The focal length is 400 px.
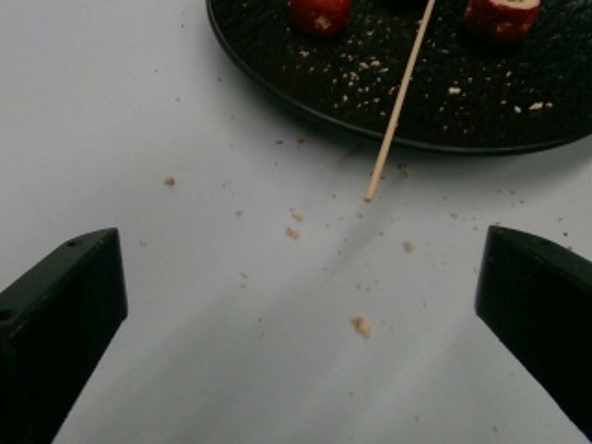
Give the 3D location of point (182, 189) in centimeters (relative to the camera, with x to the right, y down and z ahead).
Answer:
(-4.6, -1.3, 15.9)

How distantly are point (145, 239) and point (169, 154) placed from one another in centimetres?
4.1

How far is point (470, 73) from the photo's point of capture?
195 millimetres

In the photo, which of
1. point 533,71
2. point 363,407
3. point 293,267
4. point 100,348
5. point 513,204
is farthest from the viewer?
point 533,71

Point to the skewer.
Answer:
[398,102]

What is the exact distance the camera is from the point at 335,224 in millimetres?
157

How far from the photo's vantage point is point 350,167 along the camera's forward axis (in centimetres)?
17.2

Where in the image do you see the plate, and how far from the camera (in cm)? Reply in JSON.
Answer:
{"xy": [422, 91], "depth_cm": 18.5}

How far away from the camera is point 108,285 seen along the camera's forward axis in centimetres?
8.3

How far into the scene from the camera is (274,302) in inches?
5.47

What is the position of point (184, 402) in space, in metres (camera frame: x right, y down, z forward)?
(-0.034, 0.055, 0.120)

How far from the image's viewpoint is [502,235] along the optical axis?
8.9 cm

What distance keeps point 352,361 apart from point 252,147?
0.095 metres

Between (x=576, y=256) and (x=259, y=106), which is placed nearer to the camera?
(x=576, y=256)

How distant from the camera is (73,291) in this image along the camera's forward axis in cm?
6.9

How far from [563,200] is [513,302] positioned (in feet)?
0.361

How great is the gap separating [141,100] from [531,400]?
19.0cm

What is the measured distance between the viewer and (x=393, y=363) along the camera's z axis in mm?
133

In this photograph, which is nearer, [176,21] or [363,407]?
[363,407]
